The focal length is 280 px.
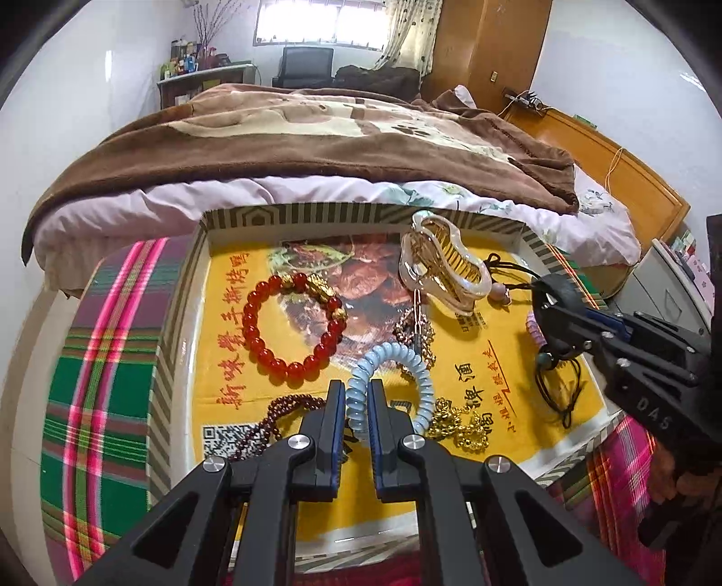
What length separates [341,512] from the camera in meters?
0.108

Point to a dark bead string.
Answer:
[276,411]

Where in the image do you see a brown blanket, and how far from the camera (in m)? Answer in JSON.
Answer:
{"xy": [289, 139], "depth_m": 0.521}

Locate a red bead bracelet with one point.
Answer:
(270, 356)

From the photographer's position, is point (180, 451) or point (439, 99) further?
point (439, 99)

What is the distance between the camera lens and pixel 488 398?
0.516ft

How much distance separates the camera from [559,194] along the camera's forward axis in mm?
687

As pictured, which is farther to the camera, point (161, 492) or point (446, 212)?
point (446, 212)

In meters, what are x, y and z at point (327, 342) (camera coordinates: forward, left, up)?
(0.160, 0.017, -0.016)

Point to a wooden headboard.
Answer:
(623, 175)

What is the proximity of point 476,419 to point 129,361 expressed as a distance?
0.224m

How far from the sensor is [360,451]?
0.129 m

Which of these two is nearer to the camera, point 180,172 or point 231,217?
point 231,217

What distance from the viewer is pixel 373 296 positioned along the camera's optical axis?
7.68 inches

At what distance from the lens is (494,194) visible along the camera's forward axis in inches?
21.47

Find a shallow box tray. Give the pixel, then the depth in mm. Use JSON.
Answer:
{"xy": [233, 219], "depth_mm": 200}

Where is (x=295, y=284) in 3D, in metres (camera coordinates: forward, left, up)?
(0.187, 0.043, 0.021)

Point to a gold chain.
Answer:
(460, 426)

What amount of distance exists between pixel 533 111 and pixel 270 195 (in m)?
1.931

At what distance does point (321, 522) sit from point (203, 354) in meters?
0.116

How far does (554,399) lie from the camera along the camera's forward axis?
16.3 cm

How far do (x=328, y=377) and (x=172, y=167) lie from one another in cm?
46.9

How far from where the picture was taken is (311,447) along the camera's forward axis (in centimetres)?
7.7
